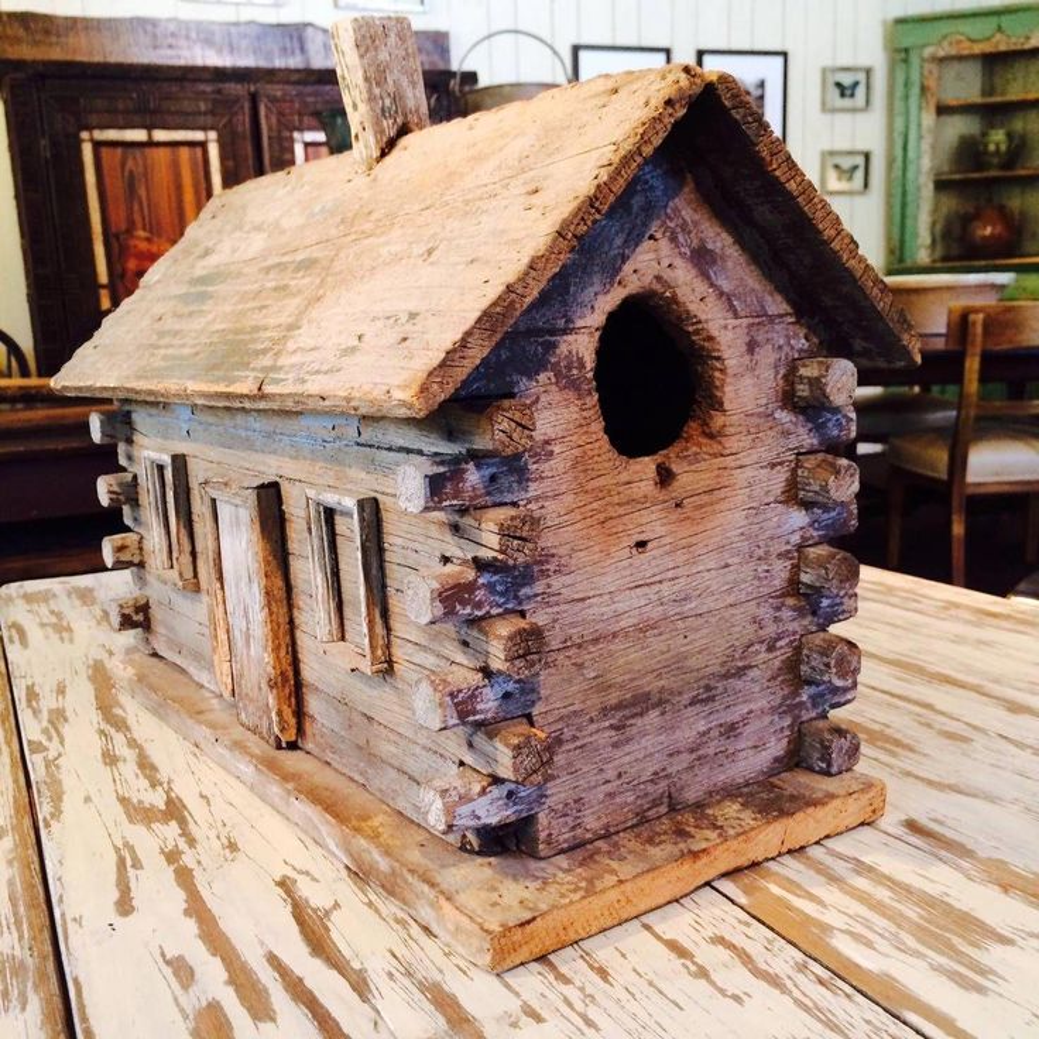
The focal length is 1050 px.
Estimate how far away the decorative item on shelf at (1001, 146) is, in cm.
644.5
